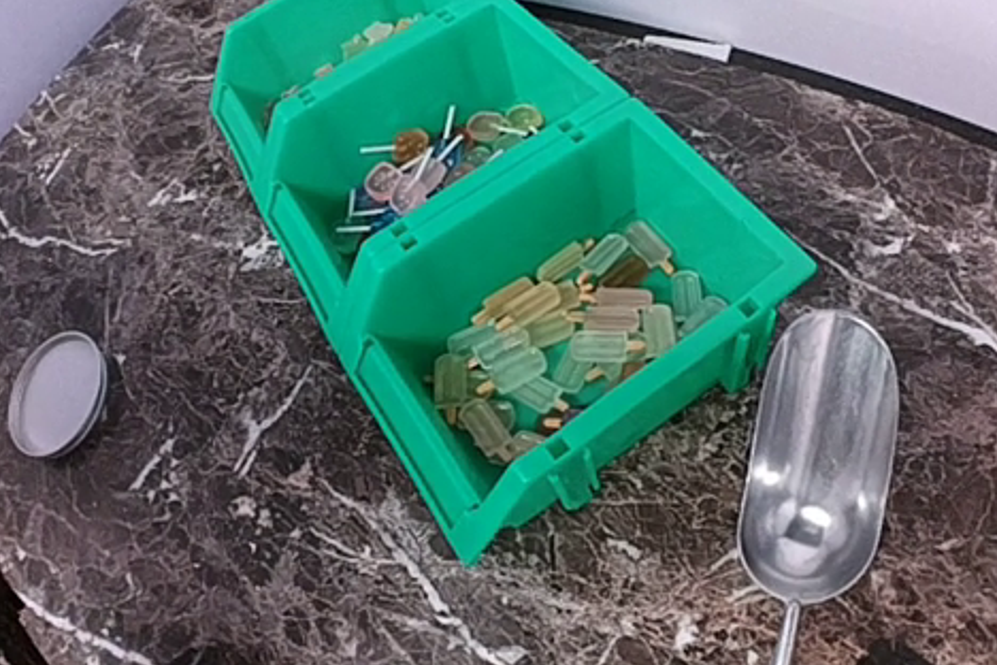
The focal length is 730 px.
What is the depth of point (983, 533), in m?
0.281
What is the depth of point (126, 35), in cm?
59.3
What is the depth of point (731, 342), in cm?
28.0
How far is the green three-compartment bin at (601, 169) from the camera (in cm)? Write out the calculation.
True size ~ 18.9 cm
Edge pixels: (318, 318), (654, 116)
Size in the image = sqrt((654 - 318)**2 + (318 - 116)**2) = 392 px
Depth = focal length * true size / size in the image = 730 * 18.9 / 392 = 35.2 cm
